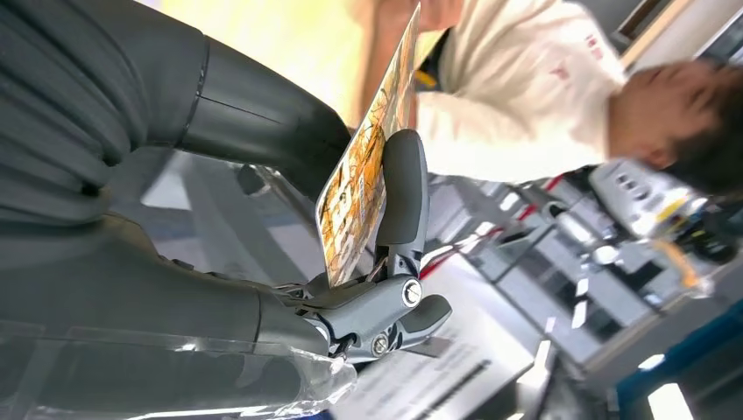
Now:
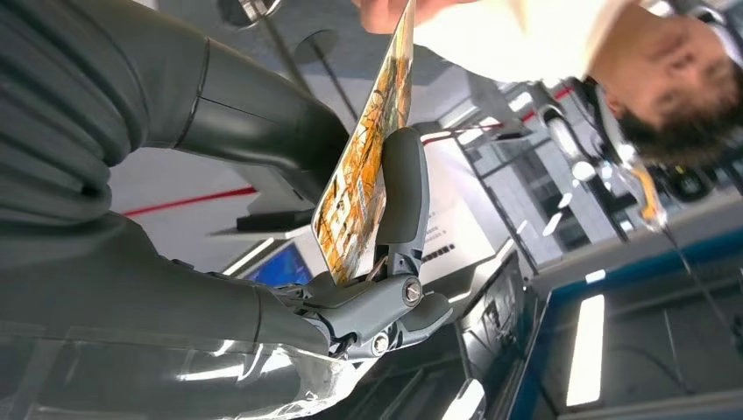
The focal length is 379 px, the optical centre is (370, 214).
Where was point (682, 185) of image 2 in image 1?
[707, 249]
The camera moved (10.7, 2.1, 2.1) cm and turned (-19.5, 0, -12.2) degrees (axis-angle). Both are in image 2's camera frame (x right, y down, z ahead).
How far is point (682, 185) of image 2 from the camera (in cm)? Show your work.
Match in image 1: (707, 249)
Lens distortion: small
Corrected for the turn = (707, 249) rotated by (19.5, 0, 12.2) degrees = (704, 191)
Disparity in x = 704 - 682 = 22 px
Pixels from centre = 704 - 370 = 334 px
Depth = (focal length * move right - pixels from centre * move ahead) / disparity = (379 * 10.7 - 334 * 2.1) / 22 = (4055.3 - 701.4) / 22 = 3353.9 / 22 = 152.5 cm
